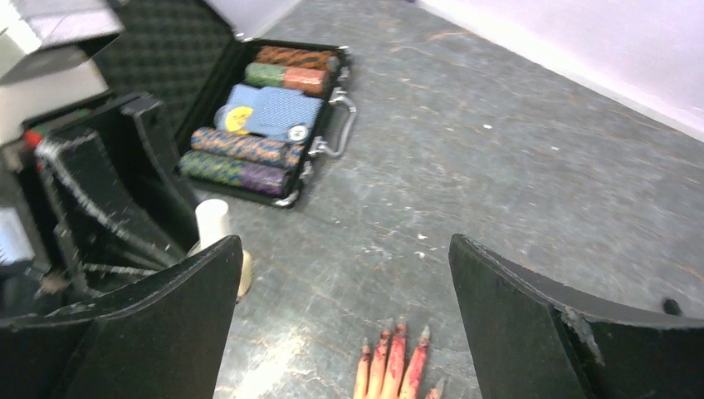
**Question:** How far away does point <399, 59> sit from the point where this was shot in mm? Leave out the unit.
**Answer:** 622

**Question:** How far away does point <525, 261> sit from the point where this was shot in mm? Leave out the unit.
**Answer:** 451

**Question:** How far away does point <213, 354> sit from the point where this was shot in mm? Leave out the unit.
**Answer:** 117

